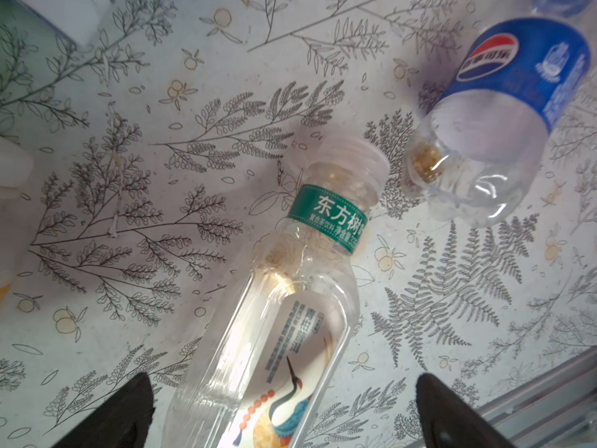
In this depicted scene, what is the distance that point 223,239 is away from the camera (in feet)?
0.517

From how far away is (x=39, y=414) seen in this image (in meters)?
0.141

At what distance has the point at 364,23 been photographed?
0.540ft

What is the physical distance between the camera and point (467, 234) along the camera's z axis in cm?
20.8

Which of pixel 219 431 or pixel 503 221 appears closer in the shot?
pixel 219 431

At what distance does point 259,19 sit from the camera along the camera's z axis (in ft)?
0.486

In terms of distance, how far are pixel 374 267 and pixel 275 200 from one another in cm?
8.2

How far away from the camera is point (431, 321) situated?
21.0 cm

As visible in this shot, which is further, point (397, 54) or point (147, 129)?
point (397, 54)

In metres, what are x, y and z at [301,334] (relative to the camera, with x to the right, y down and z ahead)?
(0.001, 0.043, 0.112)

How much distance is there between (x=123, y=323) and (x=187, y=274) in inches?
1.70

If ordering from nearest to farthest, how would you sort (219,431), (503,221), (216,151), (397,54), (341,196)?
1. (219,431)
2. (341,196)
3. (216,151)
4. (397,54)
5. (503,221)

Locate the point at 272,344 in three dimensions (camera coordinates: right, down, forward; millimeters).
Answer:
(-11, 46, 107)

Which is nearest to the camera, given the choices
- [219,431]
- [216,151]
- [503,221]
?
[219,431]

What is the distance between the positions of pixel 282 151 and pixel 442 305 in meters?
0.162

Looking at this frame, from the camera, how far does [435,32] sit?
178 millimetres

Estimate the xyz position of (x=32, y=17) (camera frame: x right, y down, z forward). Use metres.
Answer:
(-0.121, -0.088, 0.121)

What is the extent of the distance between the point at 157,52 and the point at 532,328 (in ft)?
1.106

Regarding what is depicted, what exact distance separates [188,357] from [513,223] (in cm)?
25.3

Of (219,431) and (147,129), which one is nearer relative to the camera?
(219,431)

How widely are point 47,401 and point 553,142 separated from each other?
37.5 centimetres

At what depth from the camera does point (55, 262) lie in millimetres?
135

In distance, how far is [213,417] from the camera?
0.105 meters
